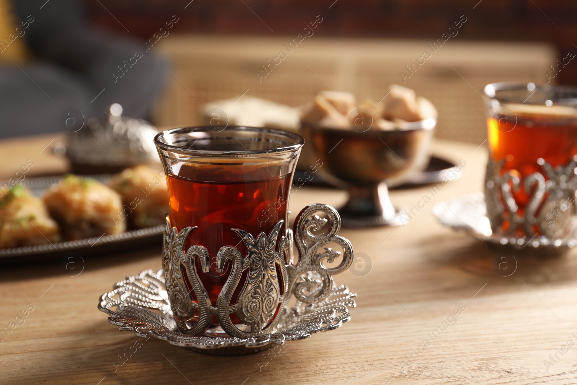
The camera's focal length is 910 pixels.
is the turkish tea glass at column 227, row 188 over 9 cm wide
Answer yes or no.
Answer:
no
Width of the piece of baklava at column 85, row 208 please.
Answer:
roughly 5.0 cm
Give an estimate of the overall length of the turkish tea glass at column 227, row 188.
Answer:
roughly 8.4 cm
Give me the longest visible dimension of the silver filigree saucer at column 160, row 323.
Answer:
roughly 10.9 cm
